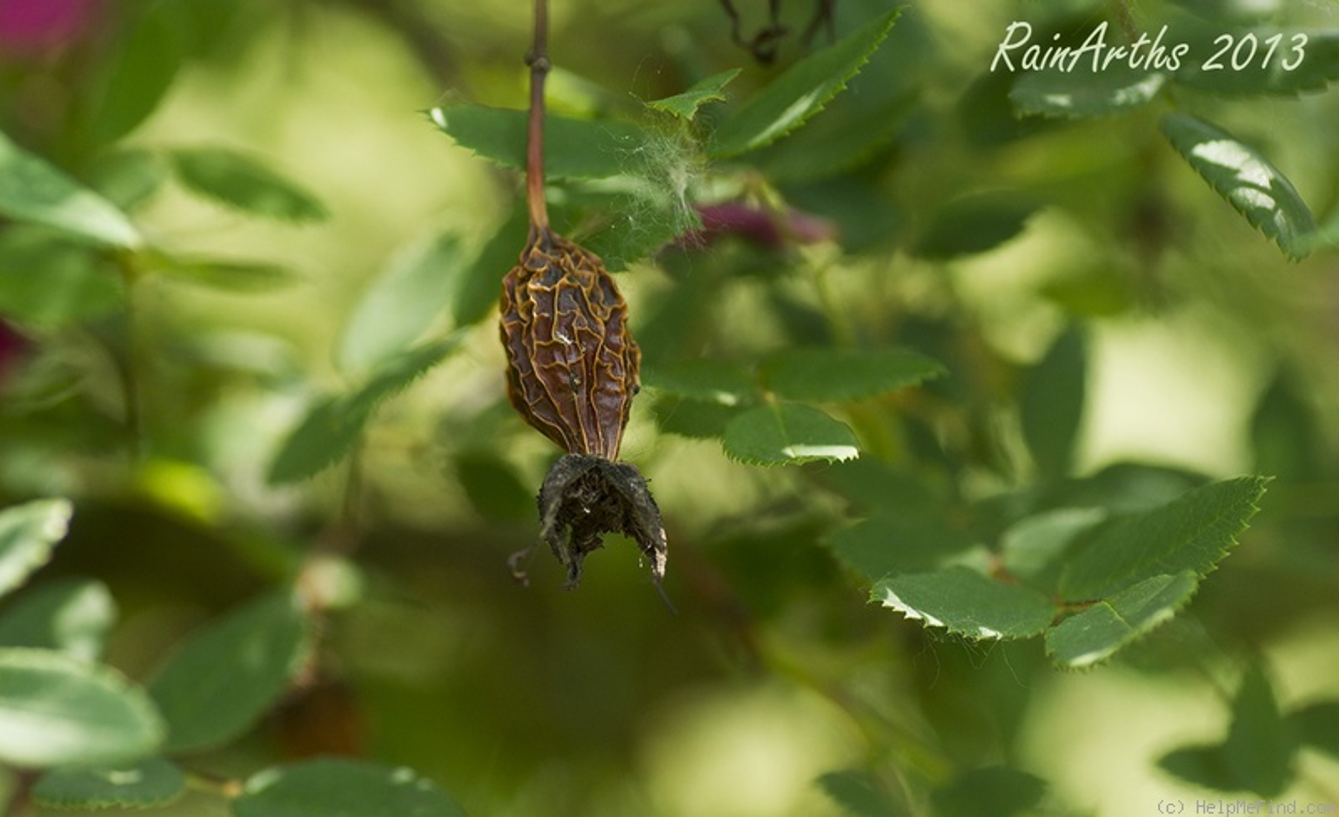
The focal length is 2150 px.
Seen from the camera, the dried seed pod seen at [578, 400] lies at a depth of 0.19 m.
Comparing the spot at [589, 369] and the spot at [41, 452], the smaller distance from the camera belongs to the spot at [589, 369].
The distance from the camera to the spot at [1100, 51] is 0.20 m.
